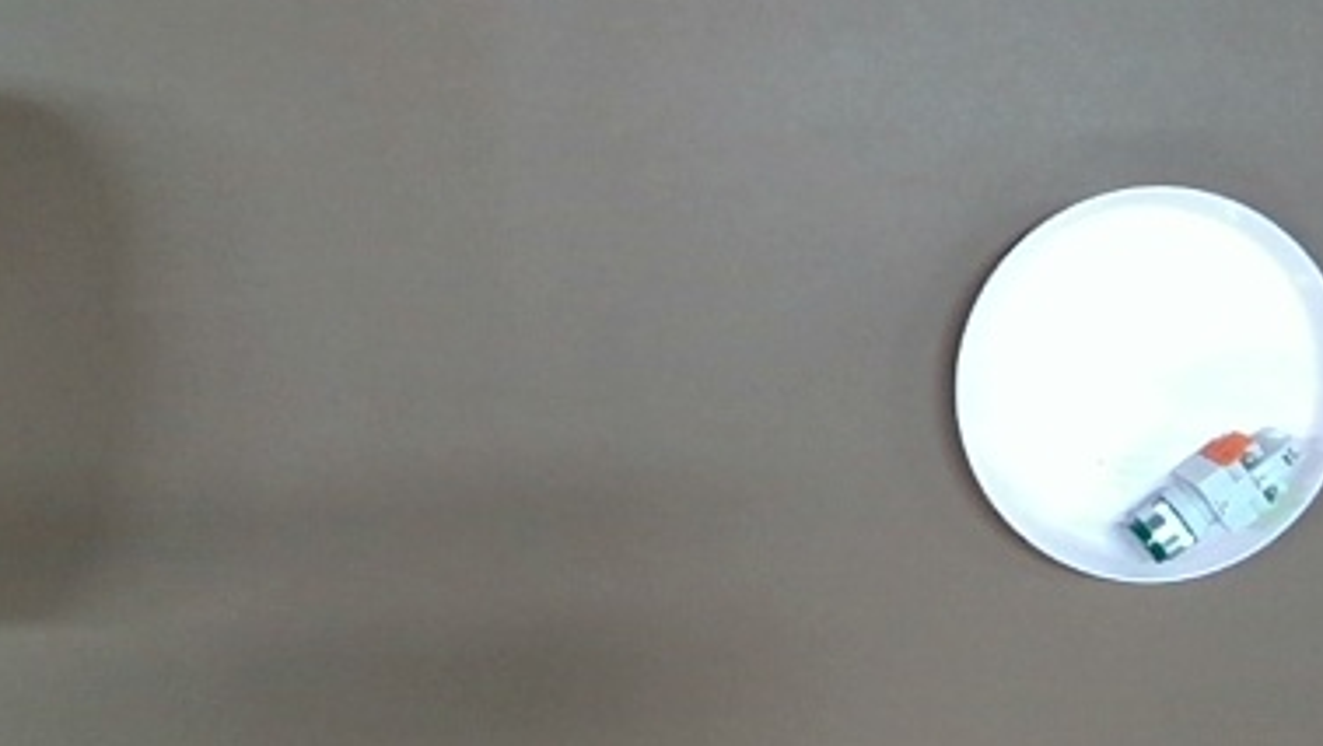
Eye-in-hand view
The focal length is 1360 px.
The white plate lies at roughly 637 mm from the camera.
Width-wise, the white plate comes in at 185 mm.
